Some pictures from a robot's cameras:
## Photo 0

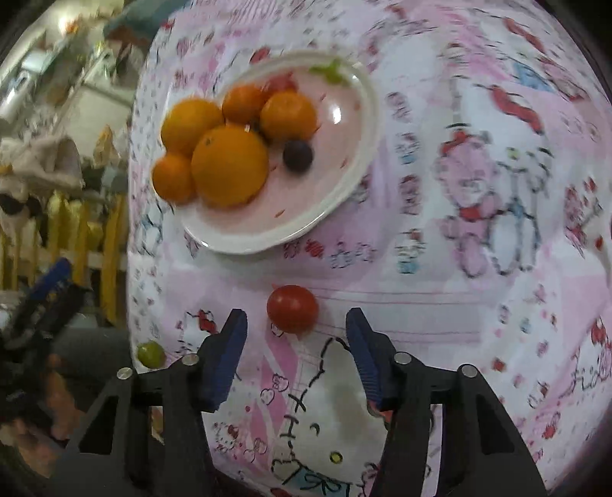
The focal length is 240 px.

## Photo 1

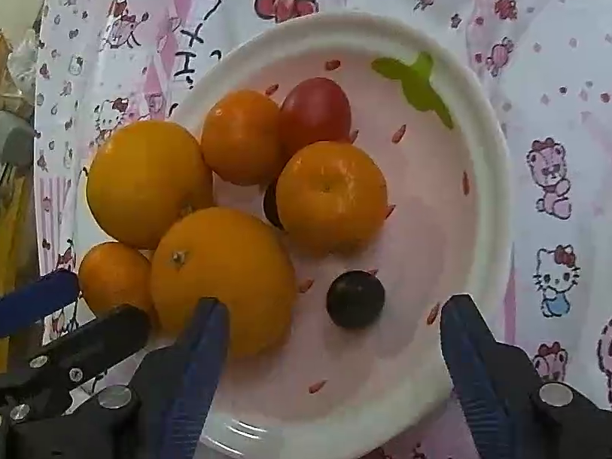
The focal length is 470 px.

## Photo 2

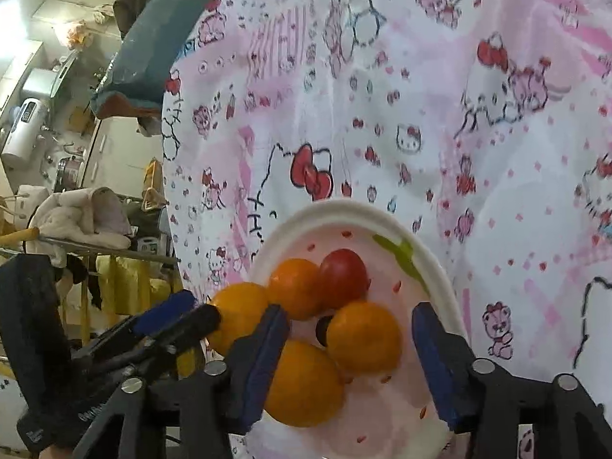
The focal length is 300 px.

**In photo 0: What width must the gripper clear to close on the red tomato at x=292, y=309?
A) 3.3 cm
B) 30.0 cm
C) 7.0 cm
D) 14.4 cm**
A

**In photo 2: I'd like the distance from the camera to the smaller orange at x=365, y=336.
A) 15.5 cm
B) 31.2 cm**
A

